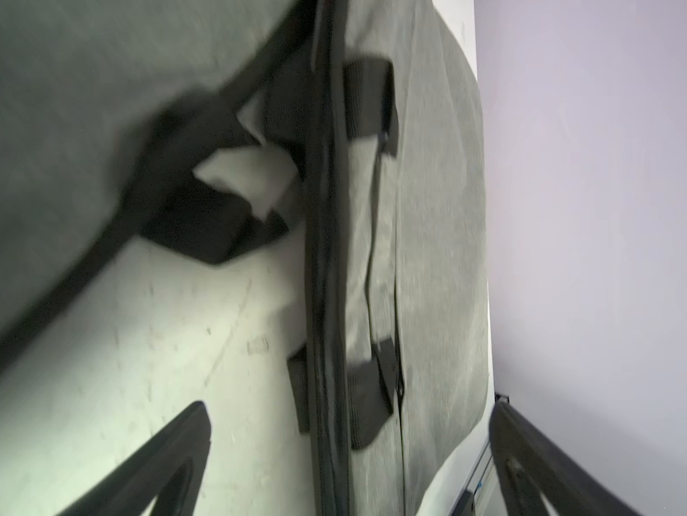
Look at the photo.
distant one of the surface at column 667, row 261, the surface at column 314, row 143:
The surface at column 667, row 261
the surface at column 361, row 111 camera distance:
13.9 cm
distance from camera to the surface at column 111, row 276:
11.9 cm
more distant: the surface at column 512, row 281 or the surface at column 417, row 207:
The surface at column 512, row 281
